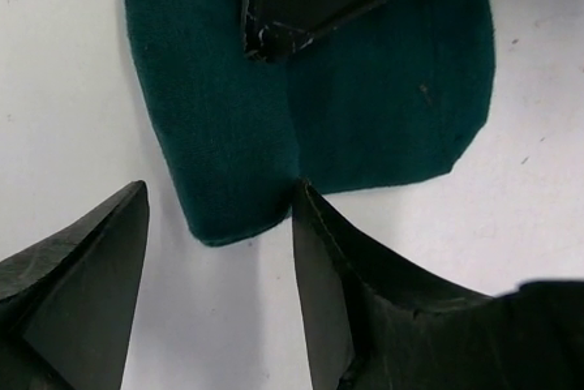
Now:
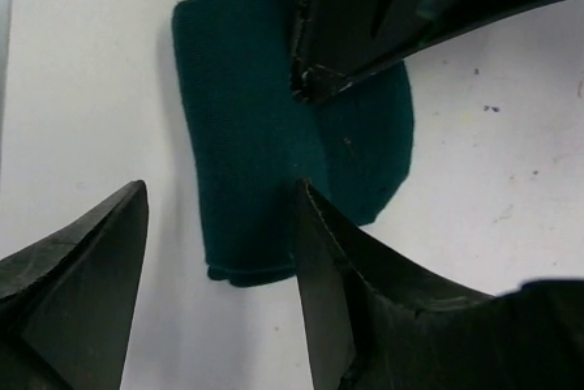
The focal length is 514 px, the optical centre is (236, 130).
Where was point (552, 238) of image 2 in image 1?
[541, 116]
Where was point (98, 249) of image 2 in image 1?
on the gripper
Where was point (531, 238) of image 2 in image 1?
[518, 118]
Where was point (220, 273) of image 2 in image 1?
moved
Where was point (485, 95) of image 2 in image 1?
out of view
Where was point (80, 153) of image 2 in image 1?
[5, 83]
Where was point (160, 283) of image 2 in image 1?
hidden
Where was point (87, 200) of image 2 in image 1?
[24, 134]
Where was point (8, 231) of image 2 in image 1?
out of view
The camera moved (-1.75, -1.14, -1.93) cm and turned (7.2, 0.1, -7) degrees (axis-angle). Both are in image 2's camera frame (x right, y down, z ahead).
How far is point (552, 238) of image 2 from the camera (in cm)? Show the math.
Same point in image 1: (541, 116)
Lens distortion: small
Corrected for the turn = (541, 116) rotated by (-7.2, -0.1, 7) degrees = (538, 218)
Disparity in y = 218 − 238 = -20 px
Pixels from centre = 218 − 130 = 88 px
Depth = (focal length × move down − pixels from centre × move ahead) / disparity = (514 × (-1.14) − 88 × (-1.93)) / (-20) = (-585.96 − (-169.84)) / (-20) = -416.12 / (-20) = 20.8 cm
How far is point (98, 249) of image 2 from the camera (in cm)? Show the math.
Same point in image 1: it moves with the camera, so can't triangulate
Depth ≈ 9.9 cm
